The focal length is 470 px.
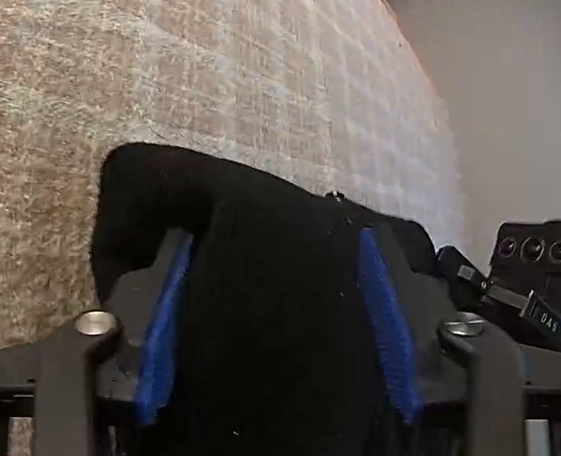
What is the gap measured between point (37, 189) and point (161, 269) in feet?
0.15

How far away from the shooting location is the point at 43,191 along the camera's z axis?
0.12 meters

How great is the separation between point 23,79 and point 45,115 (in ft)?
0.04

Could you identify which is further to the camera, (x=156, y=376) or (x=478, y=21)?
(x=478, y=21)

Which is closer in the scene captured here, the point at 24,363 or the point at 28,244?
the point at 24,363

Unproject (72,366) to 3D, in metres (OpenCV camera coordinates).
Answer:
(-0.034, 0.025, 0.071)

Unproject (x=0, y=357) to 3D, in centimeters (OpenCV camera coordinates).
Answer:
(-5.3, 2.8, 7.6)

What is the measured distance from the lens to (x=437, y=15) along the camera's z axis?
51.43 inches

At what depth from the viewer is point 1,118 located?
0.11m

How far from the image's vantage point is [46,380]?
68 millimetres

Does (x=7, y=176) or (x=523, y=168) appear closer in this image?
(x=7, y=176)

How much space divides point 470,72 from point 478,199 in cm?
38.5

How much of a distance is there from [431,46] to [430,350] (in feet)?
4.71

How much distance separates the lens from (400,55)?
52.3 cm

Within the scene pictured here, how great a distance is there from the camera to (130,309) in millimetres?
89

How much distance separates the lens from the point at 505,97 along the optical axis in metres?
1.21

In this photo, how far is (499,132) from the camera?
1222 millimetres
